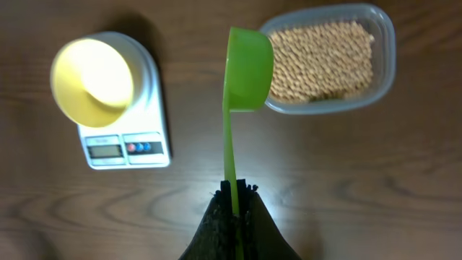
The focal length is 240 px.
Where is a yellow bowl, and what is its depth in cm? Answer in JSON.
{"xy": [95, 82], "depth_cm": 35.4}
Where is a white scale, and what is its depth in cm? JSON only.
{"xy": [124, 145], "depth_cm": 39.3}
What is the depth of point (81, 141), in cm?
40.4
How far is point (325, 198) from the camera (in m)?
0.38
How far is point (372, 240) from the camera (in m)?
0.38
